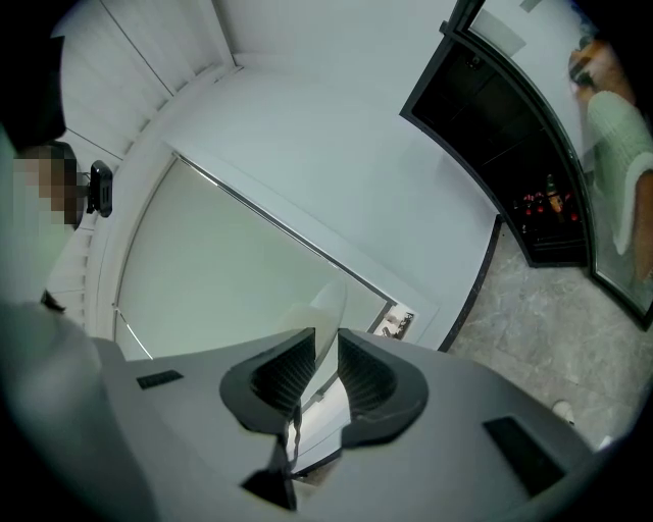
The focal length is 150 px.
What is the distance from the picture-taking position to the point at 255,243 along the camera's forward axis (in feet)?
2.746

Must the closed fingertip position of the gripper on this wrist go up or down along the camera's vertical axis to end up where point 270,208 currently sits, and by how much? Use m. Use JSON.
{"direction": "up", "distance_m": 0.274}

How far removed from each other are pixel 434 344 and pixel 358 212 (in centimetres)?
82.3

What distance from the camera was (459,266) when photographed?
70.5 centimetres

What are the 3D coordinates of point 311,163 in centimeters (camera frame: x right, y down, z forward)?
(-7.0, -45.8, 70.5)

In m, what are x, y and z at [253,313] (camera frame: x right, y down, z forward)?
(-0.413, 0.334, 0.807)

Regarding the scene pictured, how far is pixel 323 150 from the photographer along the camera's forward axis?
0.709 meters

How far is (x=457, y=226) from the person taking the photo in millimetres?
714

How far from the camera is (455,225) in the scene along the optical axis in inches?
28.10

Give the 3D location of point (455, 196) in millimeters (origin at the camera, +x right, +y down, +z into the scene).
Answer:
(764, -348, 722)

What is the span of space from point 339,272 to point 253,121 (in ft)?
3.441

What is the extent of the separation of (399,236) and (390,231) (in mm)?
51

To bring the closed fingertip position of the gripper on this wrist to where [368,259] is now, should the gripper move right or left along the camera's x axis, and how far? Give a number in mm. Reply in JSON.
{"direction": "right", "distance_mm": 204}

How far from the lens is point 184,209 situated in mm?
815

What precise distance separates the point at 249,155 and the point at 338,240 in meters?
0.662

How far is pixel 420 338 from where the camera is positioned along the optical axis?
683 millimetres

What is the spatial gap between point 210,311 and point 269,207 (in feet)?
2.391

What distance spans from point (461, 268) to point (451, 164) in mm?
647

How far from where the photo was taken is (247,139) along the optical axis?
70.3 centimetres

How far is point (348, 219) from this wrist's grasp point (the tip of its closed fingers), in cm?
63.9

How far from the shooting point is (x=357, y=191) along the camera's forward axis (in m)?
0.704

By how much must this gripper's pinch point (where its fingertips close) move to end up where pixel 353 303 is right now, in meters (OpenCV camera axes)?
(0.166, 0.222, 0.749)
